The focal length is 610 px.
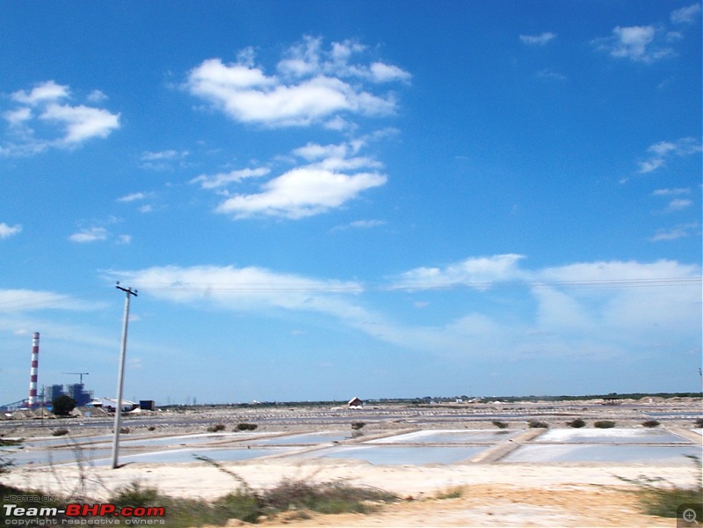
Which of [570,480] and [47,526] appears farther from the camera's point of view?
[570,480]

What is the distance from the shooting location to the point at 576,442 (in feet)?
94.4

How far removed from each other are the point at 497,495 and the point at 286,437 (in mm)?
27829

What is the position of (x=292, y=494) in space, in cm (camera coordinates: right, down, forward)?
(-111, 430, 1148)

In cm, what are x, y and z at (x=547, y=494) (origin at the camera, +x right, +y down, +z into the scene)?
(397, 464, 1240)

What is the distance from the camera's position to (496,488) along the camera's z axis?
44.3 ft

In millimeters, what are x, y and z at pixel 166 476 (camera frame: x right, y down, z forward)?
(-5763, 6611, 19109)

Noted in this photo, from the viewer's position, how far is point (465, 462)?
21.0m

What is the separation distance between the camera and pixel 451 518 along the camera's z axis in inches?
384

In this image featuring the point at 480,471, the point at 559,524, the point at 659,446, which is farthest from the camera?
the point at 659,446

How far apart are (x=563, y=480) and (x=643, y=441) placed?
15.1 metres

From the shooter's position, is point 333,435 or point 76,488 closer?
point 76,488

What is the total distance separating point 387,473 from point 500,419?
39.9 meters

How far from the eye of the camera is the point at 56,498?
1108cm

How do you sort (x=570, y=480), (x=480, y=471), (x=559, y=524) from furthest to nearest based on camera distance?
1. (x=480, y=471)
2. (x=570, y=480)
3. (x=559, y=524)

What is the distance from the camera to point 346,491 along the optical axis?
39.7ft

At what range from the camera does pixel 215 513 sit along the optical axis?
1053 centimetres

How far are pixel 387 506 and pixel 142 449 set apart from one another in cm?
2339

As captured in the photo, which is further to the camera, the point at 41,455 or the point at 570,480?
the point at 41,455

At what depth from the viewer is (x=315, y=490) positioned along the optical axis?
39.2 ft

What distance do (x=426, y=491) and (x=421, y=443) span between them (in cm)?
1709

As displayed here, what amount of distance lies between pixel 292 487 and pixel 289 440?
24878 millimetres

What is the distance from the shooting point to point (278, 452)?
1076 inches
